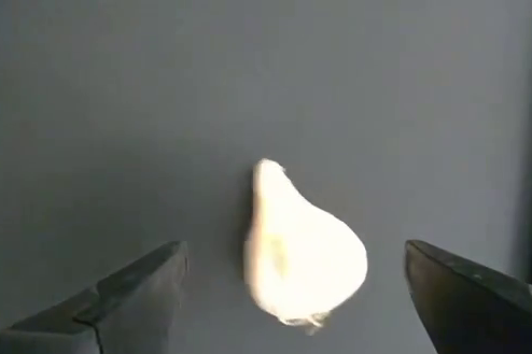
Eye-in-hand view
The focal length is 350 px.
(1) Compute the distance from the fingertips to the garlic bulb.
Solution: about 23 millimetres
